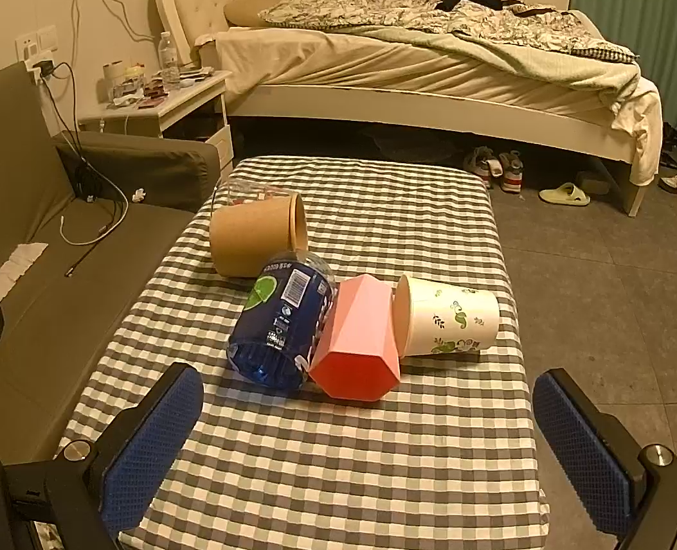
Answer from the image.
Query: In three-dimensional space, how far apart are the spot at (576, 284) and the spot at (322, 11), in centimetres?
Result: 142.0 cm
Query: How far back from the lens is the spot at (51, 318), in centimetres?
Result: 64.2 cm or so.
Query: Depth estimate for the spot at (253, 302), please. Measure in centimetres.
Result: Depth: 31.4 cm.
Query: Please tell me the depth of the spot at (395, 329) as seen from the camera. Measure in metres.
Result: It's 0.322 m away.
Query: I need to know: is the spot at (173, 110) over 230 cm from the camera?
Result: Nope.
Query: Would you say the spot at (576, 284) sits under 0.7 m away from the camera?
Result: Nope.
